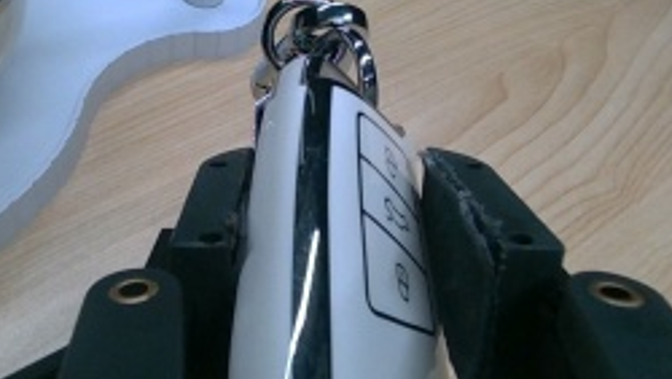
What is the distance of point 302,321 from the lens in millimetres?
72

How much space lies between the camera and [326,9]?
0.457 feet

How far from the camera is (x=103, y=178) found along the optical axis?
20.5 centimetres

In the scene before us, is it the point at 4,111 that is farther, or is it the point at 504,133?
the point at 504,133

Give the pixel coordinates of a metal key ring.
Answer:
(315,30)

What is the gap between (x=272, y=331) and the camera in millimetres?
71

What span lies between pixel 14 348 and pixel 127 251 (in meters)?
0.044

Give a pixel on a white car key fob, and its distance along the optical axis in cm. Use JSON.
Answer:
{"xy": [337, 272], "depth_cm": 7.7}

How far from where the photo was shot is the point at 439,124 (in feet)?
0.864

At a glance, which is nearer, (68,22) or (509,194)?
(509,194)

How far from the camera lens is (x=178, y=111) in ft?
0.759

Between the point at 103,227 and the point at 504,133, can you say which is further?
the point at 504,133

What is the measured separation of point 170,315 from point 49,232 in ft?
0.475

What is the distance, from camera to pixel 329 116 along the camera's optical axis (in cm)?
9.6

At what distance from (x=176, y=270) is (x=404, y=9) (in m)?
0.261

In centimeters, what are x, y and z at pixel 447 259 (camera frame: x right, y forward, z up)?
(1.7, 9.1, -1.0)

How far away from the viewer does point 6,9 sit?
157 millimetres

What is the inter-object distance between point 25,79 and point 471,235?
0.188 meters

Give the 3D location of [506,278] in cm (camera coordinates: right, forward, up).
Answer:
(2.1, 7.7, -1.1)
